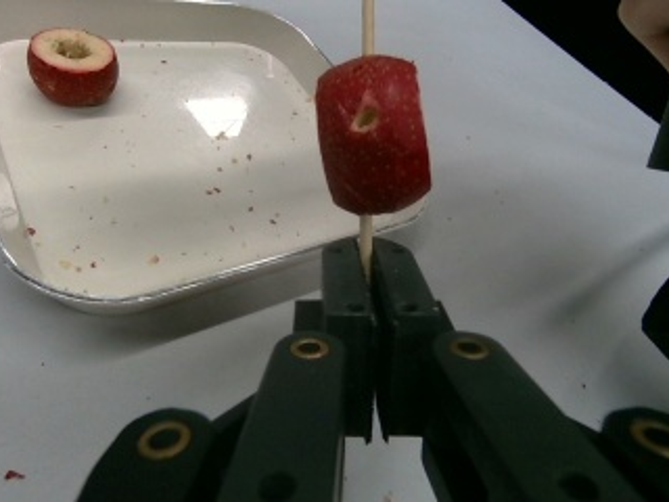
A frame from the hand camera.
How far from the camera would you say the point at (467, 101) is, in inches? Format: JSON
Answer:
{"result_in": 11.6}
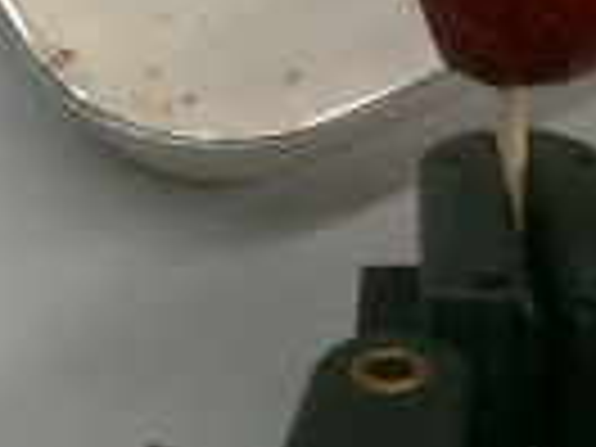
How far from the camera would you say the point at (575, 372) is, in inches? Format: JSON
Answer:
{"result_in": 2.9}
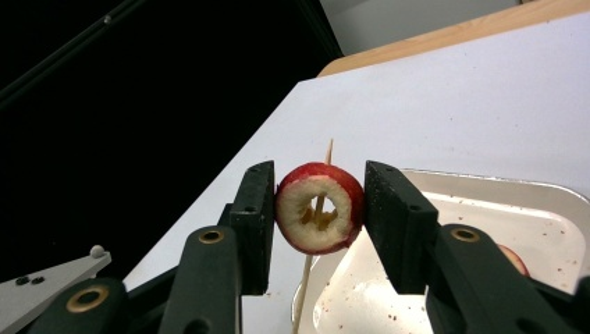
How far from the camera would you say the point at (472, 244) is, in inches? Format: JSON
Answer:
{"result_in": 2.5}
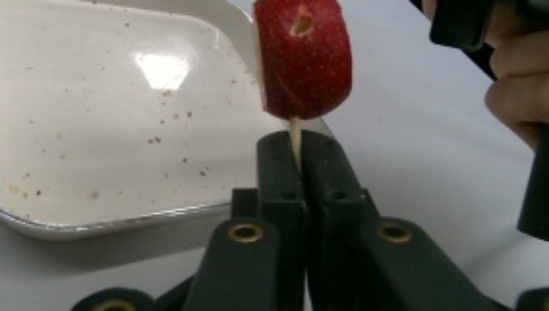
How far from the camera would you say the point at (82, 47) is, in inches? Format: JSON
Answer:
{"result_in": 7.4}
